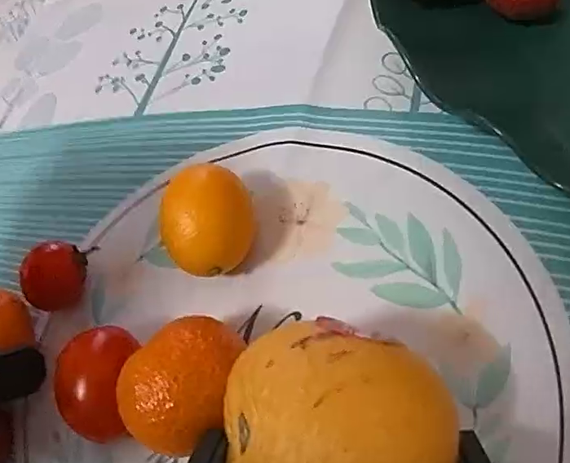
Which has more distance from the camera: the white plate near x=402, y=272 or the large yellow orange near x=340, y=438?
The white plate.
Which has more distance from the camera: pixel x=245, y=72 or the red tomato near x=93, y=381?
Pixel x=245, y=72.
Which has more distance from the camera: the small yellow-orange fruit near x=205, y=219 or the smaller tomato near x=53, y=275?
The smaller tomato.
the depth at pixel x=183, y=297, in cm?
16.9 cm.
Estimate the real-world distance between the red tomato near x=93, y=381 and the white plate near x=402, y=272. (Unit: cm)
9.9 cm.
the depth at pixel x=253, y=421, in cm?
9.6 cm.
